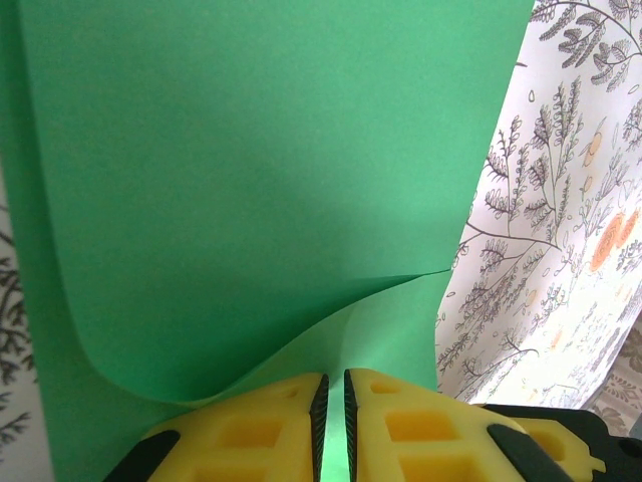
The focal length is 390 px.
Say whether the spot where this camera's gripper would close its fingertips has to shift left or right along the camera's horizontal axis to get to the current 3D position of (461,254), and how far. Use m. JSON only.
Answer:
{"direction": "right", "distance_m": 0.039}

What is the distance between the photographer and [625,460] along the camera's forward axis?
11.5cm

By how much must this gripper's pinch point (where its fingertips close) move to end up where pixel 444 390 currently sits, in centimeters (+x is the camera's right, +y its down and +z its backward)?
(4.5, 2.3, -5.7)

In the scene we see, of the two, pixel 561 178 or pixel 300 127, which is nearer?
pixel 300 127

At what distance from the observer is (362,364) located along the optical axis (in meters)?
0.102

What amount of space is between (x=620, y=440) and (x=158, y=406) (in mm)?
138

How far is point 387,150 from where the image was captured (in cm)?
7.8

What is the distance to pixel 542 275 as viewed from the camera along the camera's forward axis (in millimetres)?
174

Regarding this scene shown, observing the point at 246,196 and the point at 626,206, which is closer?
the point at 246,196

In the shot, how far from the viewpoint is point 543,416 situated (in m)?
0.133

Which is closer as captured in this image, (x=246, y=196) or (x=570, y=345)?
(x=246, y=196)

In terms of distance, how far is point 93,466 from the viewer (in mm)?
62

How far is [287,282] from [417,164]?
0.127 feet

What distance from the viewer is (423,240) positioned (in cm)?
9.9

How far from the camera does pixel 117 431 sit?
6.2cm

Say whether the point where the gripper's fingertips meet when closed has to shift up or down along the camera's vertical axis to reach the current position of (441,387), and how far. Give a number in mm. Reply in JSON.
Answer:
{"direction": "down", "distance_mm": 21}

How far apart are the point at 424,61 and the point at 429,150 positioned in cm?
1.9

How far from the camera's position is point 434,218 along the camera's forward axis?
99mm

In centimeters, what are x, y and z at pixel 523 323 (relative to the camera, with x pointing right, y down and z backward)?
(9.4, 3.9, -18.3)

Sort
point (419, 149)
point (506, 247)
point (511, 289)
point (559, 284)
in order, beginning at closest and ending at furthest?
1. point (419, 149)
2. point (506, 247)
3. point (511, 289)
4. point (559, 284)

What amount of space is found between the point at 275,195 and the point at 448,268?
67 mm

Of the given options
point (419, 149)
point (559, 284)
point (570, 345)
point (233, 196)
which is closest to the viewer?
point (233, 196)

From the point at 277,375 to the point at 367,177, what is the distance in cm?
4.5

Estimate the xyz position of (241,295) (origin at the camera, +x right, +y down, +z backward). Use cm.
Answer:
(-1.5, 1.0, -6.9)

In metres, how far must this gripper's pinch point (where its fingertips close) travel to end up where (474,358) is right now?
0.090

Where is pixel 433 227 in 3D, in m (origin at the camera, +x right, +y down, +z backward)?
(0.028, -0.004, -0.100)

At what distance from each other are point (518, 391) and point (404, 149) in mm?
209
